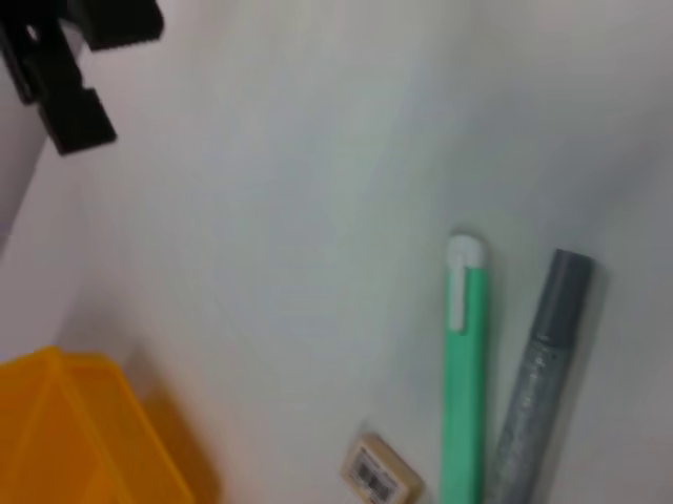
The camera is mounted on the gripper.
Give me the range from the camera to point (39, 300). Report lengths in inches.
20.5 inches
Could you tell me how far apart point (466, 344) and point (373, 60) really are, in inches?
5.7 inches
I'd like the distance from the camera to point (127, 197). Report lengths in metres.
0.443 metres
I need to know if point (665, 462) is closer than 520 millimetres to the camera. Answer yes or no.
Yes
